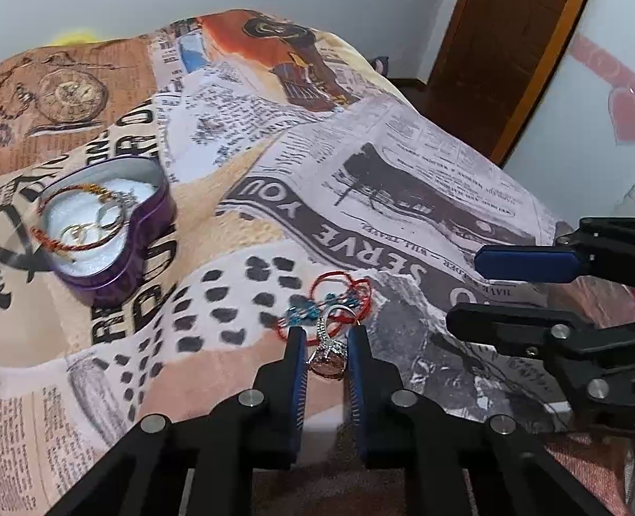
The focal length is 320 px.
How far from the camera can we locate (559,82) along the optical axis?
0.773 metres

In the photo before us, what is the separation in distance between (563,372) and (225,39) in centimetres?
71.4

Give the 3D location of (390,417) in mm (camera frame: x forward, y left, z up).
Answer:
(75, -19, -41)

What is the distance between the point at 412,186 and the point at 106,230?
222 mm

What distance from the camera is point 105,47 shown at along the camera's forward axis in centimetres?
44.7

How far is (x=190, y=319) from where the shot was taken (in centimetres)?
13.2

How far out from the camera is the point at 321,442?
104mm

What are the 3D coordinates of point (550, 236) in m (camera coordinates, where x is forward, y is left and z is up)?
(0.231, -0.205, 0.019)

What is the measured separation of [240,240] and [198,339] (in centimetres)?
5.6

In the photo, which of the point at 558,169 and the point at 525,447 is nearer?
the point at 525,447

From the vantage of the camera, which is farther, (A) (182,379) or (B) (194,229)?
(B) (194,229)

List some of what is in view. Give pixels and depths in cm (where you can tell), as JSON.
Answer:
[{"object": "red-and-gold bangle", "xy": [77, 217]}, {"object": "purple heart-shaped tin", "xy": [111, 227], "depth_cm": 16.7}, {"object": "silver ring", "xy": [329, 356]}, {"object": "newspaper-print cloth", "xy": [381, 191], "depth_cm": 22.8}]

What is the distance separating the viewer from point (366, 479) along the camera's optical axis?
9.3cm

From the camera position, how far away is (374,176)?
24.1cm

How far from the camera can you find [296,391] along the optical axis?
8.6 centimetres

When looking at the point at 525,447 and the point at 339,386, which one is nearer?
the point at 525,447

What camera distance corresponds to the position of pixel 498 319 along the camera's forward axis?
10.8cm

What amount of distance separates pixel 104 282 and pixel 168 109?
22.1cm
